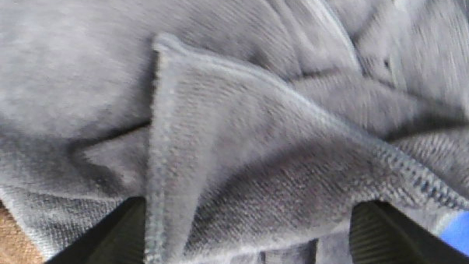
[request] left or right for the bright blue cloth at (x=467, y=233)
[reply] Right, judging by the image.
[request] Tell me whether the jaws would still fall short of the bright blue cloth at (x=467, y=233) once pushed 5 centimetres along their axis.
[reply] No
